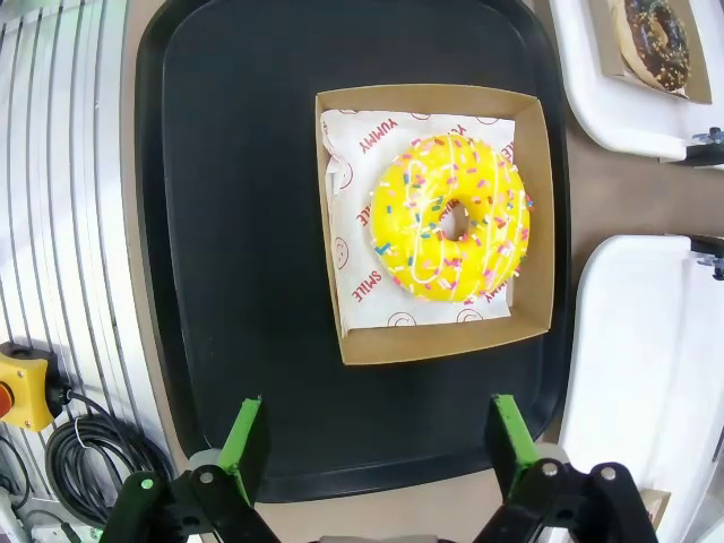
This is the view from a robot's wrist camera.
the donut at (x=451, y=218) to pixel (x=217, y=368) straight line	6.6 inches
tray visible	yep
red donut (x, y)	red donut not visible
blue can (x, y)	not in the image
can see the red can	nope
